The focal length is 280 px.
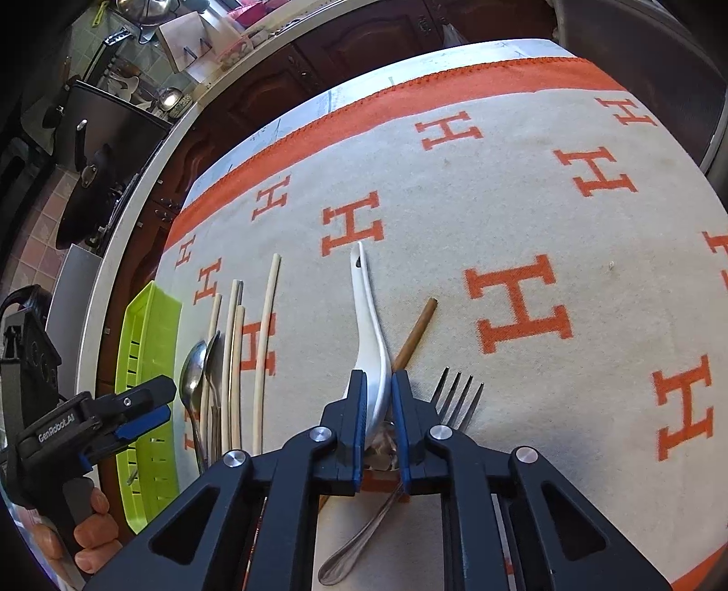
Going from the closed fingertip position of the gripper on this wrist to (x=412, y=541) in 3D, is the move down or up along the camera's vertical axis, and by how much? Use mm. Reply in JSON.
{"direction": "down", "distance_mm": 81}

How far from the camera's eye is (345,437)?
78 millimetres

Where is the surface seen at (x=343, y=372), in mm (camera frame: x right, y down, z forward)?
(-19, 34, 153)

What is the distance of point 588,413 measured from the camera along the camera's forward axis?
0.307 ft

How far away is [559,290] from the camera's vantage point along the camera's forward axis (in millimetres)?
117

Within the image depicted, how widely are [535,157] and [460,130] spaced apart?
2.53 inches

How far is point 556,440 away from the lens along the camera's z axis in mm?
97

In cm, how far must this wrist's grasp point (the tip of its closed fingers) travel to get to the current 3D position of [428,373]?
2.5

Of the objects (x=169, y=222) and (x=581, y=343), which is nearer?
(x=581, y=343)

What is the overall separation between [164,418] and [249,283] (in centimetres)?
14.8

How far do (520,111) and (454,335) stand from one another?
0.19 metres

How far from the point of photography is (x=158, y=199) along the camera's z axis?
46.3 cm

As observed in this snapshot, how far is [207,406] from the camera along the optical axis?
0.20 meters

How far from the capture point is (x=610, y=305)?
10.2cm

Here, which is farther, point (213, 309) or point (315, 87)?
point (315, 87)

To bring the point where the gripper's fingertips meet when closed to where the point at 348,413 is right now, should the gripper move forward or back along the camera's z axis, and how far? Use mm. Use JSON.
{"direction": "back", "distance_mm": 40}

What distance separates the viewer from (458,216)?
153mm

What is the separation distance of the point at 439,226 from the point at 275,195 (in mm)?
174

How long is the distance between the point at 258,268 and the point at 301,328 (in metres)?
0.08

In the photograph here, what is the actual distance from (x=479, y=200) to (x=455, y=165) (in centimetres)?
3.7

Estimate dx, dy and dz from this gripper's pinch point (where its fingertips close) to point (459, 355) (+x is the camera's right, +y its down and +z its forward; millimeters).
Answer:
(39, -16, 0)

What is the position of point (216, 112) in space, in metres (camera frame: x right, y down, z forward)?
(-0.511, -0.635, 0.610)

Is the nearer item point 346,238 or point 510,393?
point 510,393

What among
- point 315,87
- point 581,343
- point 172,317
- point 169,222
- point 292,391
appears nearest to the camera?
point 581,343

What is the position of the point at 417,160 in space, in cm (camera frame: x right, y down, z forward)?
(3.0, -11.0, 18.1)

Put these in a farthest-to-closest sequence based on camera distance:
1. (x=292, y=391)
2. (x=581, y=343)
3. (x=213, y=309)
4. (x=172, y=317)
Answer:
(x=172, y=317) → (x=213, y=309) → (x=292, y=391) → (x=581, y=343)

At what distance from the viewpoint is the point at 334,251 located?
0.606ft
